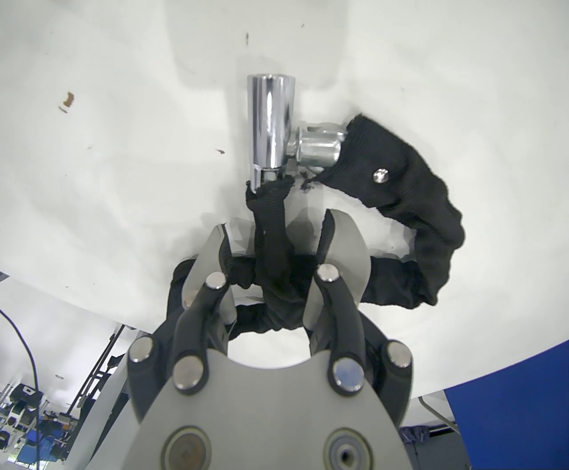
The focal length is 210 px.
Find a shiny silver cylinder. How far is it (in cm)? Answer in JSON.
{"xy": [269, 93], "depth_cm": 7.9}
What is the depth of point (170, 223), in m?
0.137
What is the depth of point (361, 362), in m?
0.060
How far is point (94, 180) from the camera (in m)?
0.121
